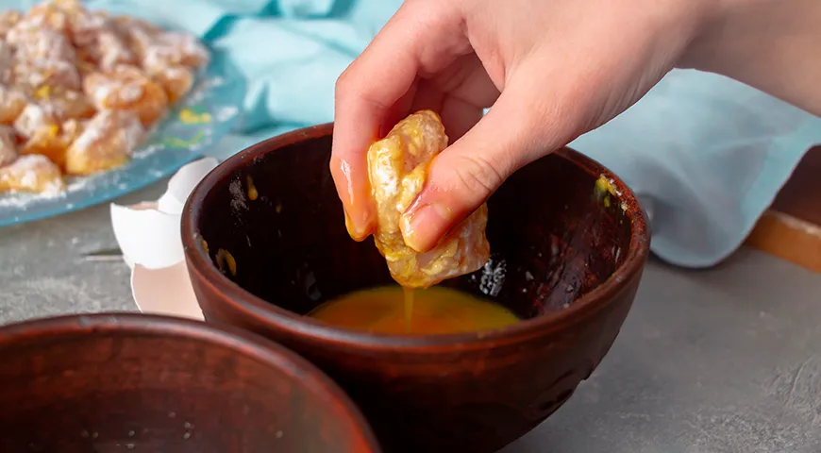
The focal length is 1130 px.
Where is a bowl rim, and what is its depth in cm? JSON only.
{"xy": [404, 342], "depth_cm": 34.0}
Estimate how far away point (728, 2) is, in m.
0.45
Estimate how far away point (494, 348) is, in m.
0.34
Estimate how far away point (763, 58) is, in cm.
49.0
